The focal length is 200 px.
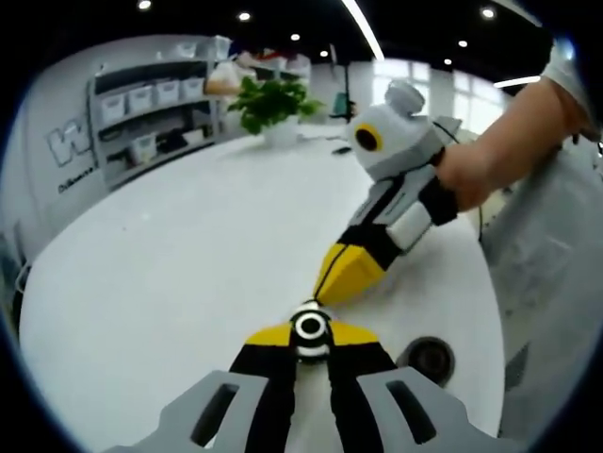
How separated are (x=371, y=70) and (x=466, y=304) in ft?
16.451

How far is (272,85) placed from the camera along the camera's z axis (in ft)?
1.944

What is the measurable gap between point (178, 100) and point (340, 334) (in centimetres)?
243.1

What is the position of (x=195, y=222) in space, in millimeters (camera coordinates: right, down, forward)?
(-176, -16, 283)

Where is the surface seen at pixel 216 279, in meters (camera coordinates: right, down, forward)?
(-0.091, 0.047, 0.183)

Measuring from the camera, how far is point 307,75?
338.7 cm

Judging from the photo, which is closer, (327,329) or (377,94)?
(327,329)

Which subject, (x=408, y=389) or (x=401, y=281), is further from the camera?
(x=401, y=281)

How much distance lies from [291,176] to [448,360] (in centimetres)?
42.1

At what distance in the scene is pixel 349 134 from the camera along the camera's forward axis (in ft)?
0.560

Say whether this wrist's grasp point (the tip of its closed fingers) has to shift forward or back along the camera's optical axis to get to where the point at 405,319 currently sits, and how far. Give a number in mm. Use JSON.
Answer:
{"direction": "forward", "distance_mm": 22}

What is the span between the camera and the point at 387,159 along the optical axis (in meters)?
0.159

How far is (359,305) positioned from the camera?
15.5 cm

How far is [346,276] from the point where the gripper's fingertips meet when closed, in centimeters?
3.9

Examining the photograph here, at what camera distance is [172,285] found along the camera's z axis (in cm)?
17.4

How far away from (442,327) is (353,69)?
5.088 meters

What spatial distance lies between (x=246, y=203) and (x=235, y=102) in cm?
54.3

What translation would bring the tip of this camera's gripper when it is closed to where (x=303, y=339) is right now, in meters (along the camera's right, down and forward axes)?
(-0.005, 0.010, 0.000)

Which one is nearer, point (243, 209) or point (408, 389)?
point (408, 389)

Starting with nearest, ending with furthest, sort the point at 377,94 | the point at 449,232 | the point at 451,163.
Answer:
the point at 451,163 → the point at 449,232 → the point at 377,94

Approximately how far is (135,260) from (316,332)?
267 mm

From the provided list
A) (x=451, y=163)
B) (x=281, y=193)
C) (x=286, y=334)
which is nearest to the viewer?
(x=286, y=334)

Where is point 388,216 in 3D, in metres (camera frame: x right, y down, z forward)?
(0.058, -0.011, 0.132)

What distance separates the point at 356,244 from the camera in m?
0.142

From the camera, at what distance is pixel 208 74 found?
1.613 metres

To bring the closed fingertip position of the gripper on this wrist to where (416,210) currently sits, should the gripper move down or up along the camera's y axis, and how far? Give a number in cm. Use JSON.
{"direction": "up", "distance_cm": 7.3}

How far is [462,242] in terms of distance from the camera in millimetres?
212
